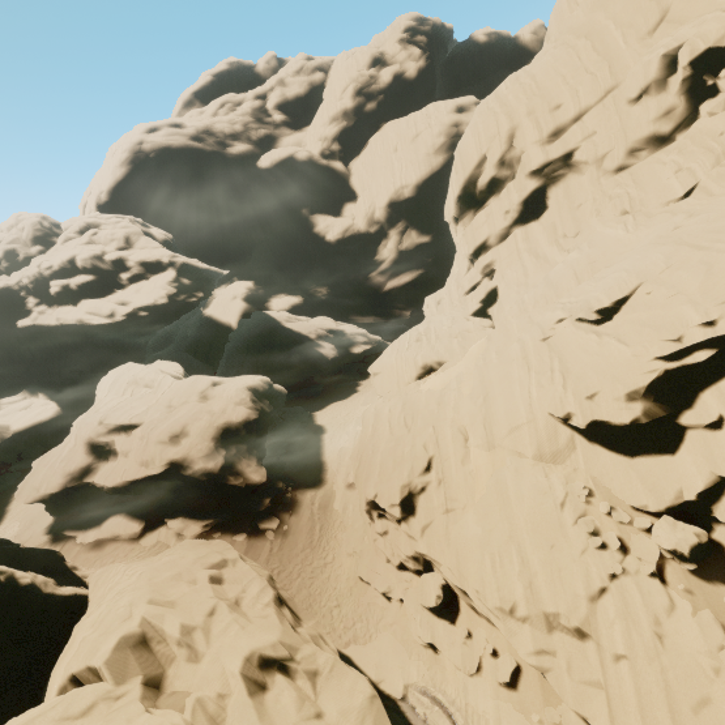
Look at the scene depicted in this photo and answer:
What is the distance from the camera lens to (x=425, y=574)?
59.8 ft

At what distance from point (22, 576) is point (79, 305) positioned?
3877 centimetres

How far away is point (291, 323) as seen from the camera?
53.2 metres

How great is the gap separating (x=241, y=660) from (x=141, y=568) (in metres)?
5.45

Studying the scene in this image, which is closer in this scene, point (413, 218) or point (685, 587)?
point (685, 587)

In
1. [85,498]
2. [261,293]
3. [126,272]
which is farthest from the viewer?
[261,293]

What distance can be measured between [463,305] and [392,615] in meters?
29.9

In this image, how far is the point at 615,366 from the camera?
1560cm

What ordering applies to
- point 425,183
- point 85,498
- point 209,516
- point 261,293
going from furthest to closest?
point 261,293
point 425,183
point 85,498
point 209,516

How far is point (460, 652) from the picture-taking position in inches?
617

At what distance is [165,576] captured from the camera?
1389 centimetres

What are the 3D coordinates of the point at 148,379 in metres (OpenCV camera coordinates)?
(-17.16, 1.35, 32.47)

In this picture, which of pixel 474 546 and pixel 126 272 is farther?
pixel 126 272

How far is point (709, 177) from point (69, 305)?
178 ft

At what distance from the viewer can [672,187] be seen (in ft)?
70.3

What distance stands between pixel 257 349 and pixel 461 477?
37.7 meters

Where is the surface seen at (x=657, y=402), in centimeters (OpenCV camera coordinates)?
(968, 133, 1434)

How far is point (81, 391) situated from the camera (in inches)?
1807

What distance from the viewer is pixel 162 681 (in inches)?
409

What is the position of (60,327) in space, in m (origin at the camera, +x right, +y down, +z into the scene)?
(-33.38, -3.90, 44.36)

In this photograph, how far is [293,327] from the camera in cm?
5214

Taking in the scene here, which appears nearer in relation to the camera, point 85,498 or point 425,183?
point 85,498

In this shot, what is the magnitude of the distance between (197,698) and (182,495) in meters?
16.9
